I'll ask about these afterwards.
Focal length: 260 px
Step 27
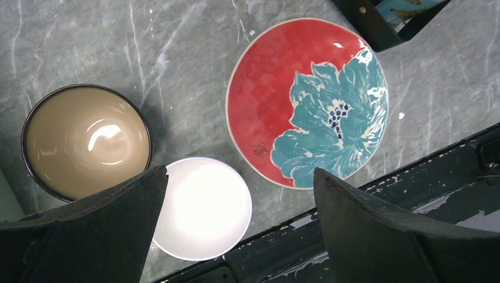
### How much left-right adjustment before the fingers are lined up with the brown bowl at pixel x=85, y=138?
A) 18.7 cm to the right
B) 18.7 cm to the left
B

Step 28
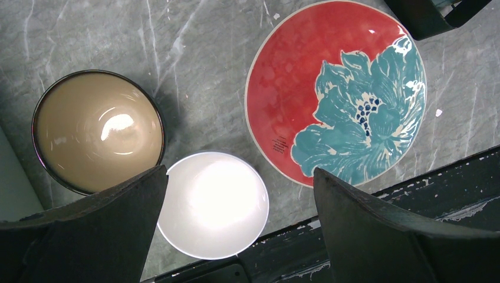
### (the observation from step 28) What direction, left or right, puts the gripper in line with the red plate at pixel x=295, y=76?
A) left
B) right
B

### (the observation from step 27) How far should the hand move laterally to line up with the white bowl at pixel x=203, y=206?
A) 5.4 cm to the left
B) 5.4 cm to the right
A

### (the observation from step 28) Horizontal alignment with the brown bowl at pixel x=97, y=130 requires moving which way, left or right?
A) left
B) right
A

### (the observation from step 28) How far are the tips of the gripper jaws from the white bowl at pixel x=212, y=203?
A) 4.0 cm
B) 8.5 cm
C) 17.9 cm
C

